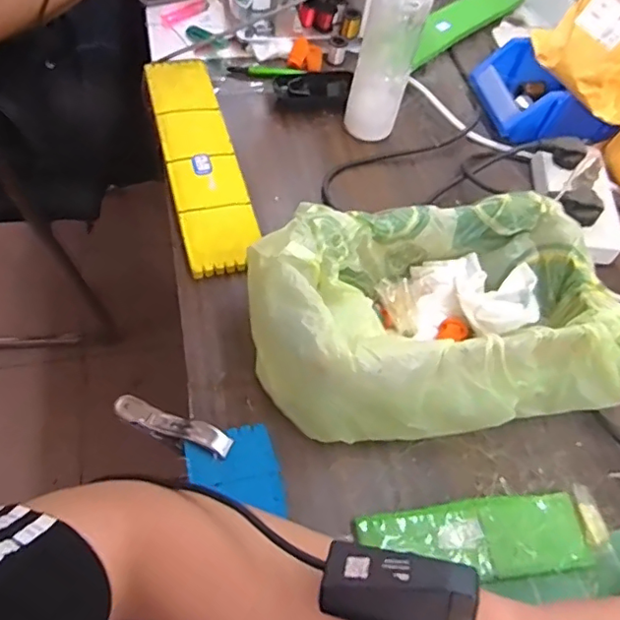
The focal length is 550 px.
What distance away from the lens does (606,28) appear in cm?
62.8

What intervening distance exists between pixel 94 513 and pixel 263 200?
0.403m

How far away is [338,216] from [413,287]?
0.114 meters

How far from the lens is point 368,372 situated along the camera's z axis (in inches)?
15.95

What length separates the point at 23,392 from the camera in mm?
1177

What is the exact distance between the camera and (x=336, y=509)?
445 millimetres

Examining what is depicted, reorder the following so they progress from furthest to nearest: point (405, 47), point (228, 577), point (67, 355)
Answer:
point (67, 355)
point (405, 47)
point (228, 577)

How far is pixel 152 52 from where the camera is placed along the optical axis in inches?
28.79

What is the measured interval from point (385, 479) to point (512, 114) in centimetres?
47.4

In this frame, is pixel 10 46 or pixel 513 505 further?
pixel 10 46

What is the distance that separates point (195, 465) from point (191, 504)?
119 mm

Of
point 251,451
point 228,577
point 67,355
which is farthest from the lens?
point 67,355

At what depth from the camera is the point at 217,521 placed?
1.003 ft

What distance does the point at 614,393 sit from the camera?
480 millimetres

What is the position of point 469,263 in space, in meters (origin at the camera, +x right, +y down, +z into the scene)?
(0.145, -0.043, 0.521)

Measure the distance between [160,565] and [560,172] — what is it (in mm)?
584

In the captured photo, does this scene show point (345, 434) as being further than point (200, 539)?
Yes

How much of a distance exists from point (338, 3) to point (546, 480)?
0.651m

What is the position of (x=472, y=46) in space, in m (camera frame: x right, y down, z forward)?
(0.238, -0.389, 0.834)

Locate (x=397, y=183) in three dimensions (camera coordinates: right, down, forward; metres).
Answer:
(0.103, -0.153, 0.676)

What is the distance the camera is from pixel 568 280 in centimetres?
48.4

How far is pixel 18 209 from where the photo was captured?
85.7cm

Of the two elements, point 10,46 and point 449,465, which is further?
point 10,46
